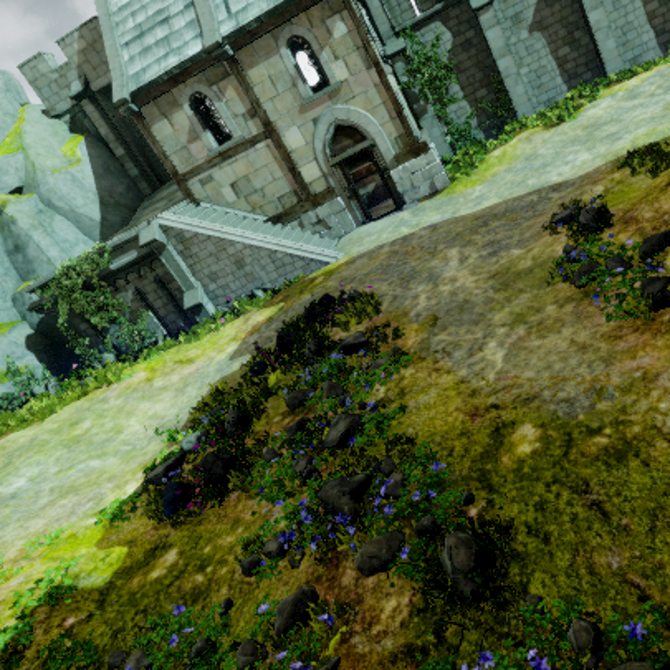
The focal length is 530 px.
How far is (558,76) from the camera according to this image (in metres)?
19.4

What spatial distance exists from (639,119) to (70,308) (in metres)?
19.8

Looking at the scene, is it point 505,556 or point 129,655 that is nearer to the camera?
point 505,556

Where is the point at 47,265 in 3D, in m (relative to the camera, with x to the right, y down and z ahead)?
(-10.69, -2.77, 21.78)

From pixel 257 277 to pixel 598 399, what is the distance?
1391 cm

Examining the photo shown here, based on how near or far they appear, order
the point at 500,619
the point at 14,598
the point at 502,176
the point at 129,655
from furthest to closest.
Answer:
the point at 502,176
the point at 14,598
the point at 129,655
the point at 500,619

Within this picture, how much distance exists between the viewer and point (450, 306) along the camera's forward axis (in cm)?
983

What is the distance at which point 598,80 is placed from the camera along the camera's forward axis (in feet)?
60.4

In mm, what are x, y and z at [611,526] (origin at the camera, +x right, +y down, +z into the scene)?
(2389, 1644, 4397)

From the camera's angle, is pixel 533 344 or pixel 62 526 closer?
pixel 533 344

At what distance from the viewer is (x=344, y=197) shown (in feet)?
62.3

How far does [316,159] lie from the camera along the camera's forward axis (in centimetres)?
1856

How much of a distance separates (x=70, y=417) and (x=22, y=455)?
4.49ft

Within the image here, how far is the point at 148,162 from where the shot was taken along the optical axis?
24.8m

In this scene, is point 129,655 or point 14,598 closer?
point 129,655

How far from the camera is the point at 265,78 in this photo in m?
17.6

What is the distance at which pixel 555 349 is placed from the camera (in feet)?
22.7

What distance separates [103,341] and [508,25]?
19.5m

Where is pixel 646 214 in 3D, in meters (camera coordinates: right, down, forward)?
(5.28, -2.05, 8.18)

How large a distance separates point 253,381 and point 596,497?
7941 mm

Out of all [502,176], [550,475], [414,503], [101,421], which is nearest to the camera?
[550,475]

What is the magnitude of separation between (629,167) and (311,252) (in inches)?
392

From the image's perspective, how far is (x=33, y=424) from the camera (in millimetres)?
14958
